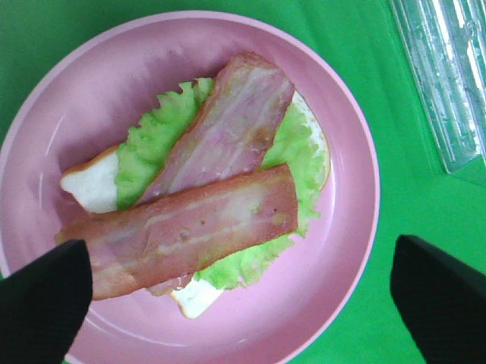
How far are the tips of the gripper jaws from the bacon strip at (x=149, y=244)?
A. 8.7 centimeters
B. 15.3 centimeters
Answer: A
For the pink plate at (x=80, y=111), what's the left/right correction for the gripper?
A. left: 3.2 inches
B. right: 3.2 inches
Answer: A
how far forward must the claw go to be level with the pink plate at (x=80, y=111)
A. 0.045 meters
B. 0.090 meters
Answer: B
